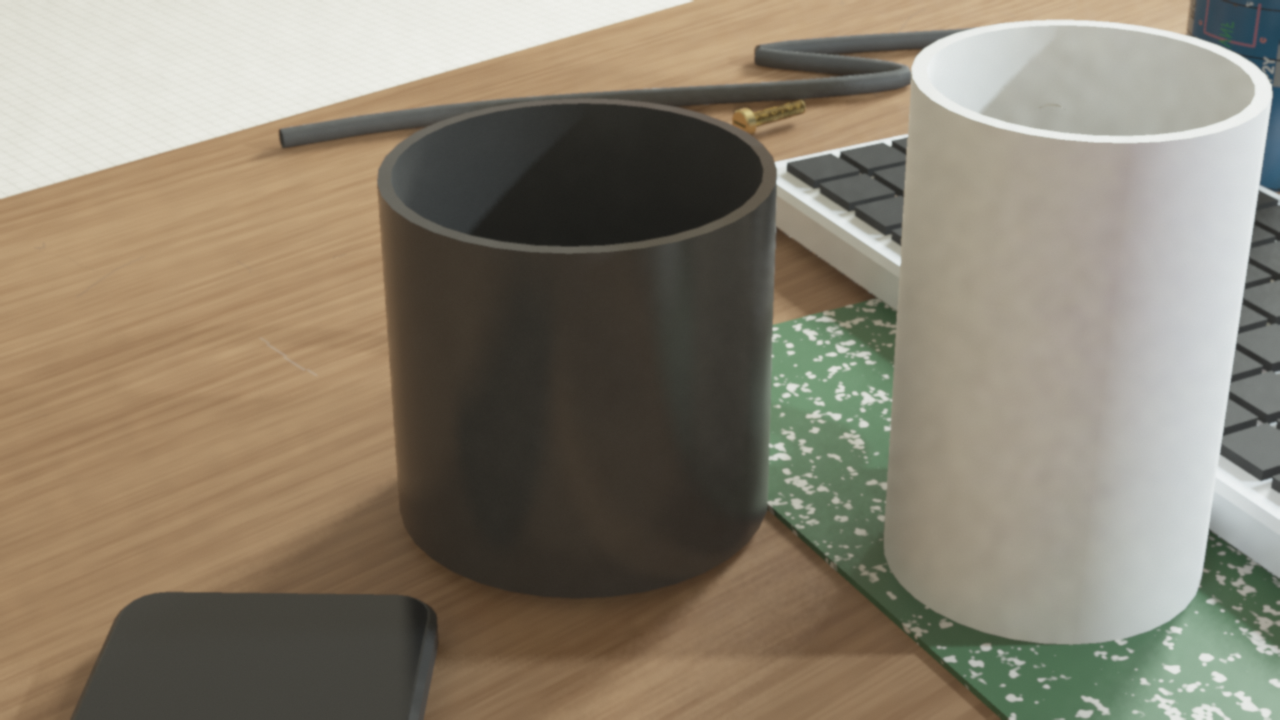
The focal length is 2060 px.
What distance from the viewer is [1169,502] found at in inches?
16.65

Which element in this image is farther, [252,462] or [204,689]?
[252,462]

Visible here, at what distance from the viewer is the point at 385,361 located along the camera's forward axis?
55.1 cm

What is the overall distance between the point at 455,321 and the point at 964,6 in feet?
1.455

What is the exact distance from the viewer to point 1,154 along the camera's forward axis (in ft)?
8.331

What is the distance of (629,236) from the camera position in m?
0.499

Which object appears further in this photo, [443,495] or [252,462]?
[252,462]

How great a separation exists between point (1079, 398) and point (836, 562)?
7.9 cm

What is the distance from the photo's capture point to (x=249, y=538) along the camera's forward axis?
474 mm

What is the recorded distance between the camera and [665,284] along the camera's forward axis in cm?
41.8

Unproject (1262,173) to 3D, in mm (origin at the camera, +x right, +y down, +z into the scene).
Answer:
(190, -57, 630)

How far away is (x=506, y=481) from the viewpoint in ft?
1.437

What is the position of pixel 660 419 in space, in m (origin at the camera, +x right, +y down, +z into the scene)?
(0.004, 0.012, 0.432)

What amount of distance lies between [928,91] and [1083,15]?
42.5 cm

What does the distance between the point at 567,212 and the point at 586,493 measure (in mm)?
88

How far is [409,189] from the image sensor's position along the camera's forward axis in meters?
0.464

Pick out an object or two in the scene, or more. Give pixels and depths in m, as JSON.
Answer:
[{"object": "bolt", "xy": [766, 116], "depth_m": 0.694}]

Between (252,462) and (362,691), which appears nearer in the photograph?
(362,691)
